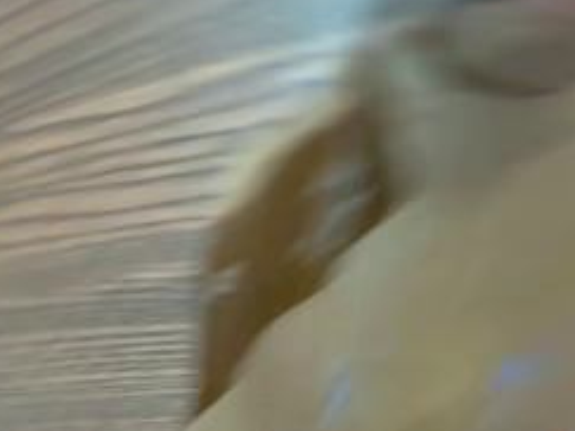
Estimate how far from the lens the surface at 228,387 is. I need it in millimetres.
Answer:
It's roughly 293 millimetres from the lens.
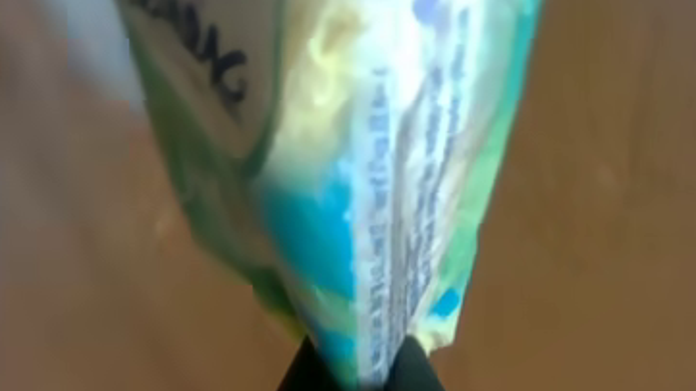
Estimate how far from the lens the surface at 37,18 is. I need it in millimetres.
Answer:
It's roughly 191 millimetres from the lens.
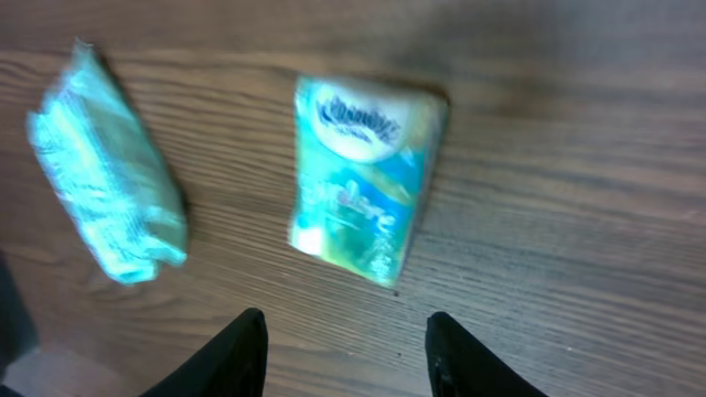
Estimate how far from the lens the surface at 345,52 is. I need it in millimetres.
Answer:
It's roughly 146 millimetres from the lens.
